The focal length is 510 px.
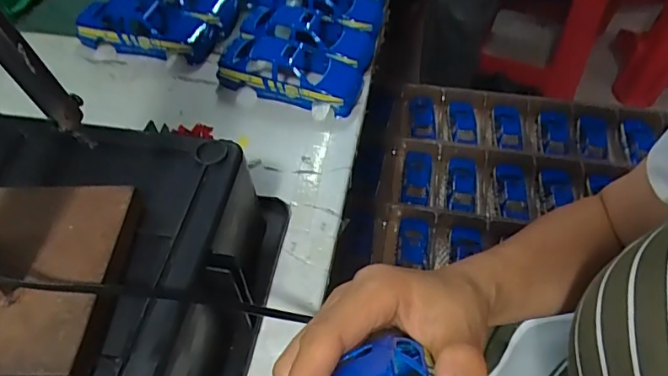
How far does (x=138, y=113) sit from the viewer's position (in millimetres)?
473

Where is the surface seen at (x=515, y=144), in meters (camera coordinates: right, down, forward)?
(0.352, -0.084, 0.981)

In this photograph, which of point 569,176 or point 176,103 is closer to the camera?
point 176,103

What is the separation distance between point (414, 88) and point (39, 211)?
888 mm

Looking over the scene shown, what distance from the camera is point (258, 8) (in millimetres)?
570

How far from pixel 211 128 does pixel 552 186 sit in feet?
2.189

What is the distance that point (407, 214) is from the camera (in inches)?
32.79

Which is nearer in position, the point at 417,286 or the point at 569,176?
the point at 417,286

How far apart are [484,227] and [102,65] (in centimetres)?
60.1

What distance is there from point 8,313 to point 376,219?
649 mm

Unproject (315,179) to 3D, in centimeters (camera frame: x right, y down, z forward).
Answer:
(-1.5, -0.6, 40.7)

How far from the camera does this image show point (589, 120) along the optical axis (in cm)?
101.8

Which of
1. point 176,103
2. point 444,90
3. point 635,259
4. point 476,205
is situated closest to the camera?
point 635,259

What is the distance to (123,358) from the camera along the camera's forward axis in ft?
0.742

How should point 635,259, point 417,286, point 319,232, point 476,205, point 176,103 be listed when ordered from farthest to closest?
point 476,205 → point 176,103 → point 319,232 → point 635,259 → point 417,286

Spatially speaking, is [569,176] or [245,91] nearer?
[245,91]

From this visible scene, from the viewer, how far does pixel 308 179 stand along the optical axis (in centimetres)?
40.8

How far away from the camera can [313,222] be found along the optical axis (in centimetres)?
38.4

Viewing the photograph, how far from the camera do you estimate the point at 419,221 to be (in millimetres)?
826

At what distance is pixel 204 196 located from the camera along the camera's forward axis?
0.291 m

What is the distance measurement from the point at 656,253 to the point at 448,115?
86.4cm

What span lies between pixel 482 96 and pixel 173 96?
74.5 cm

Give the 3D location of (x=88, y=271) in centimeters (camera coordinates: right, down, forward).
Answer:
(-11.5, 3.9, 23.8)
